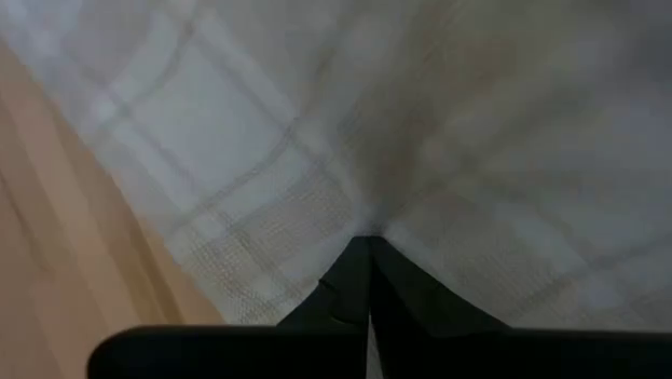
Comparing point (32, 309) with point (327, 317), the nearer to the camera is point (327, 317).
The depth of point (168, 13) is 4.0 inches.
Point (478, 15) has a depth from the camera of 3.3 inches.
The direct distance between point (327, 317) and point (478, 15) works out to 3.0 inches.
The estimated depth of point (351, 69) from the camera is 3.8 inches.
